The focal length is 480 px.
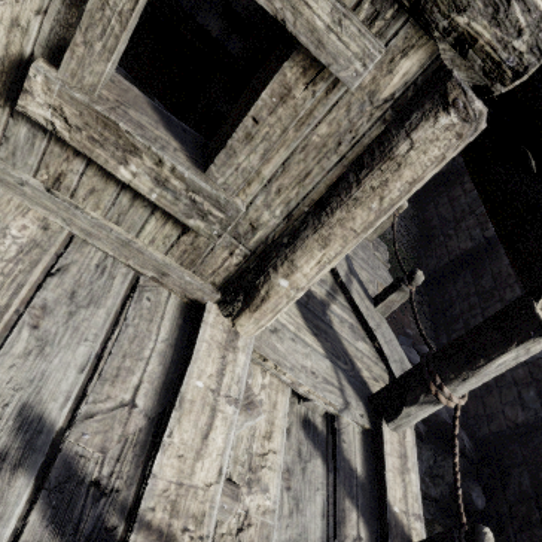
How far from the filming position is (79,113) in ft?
8.46

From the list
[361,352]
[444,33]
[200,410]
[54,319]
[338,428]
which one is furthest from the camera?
[361,352]

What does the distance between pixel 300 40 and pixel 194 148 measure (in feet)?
3.18

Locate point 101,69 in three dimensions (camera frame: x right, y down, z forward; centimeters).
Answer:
(-89, -104, 250)

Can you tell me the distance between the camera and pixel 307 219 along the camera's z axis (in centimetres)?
303

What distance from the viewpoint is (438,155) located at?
266 cm

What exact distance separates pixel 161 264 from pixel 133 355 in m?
0.69

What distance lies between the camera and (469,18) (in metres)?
2.28

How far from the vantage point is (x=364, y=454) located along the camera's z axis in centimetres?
429

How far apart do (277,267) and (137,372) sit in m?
1.15

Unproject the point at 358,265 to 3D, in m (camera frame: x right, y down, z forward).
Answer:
(1.12, -0.05, 6.40)

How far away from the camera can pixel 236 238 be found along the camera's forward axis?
3232mm

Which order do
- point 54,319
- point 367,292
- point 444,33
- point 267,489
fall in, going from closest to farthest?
1. point 444,33
2. point 54,319
3. point 267,489
4. point 367,292

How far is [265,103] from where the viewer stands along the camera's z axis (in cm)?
259

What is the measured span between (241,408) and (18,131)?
2.29m

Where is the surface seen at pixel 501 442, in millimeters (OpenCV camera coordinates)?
(4285, 3260, 9083)

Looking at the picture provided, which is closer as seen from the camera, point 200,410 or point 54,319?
point 54,319

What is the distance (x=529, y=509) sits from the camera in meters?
7.94

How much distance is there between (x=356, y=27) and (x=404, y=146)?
25.8 inches

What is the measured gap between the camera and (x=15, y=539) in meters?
2.01

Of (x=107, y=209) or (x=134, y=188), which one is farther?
(x=107, y=209)

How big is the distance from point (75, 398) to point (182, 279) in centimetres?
115
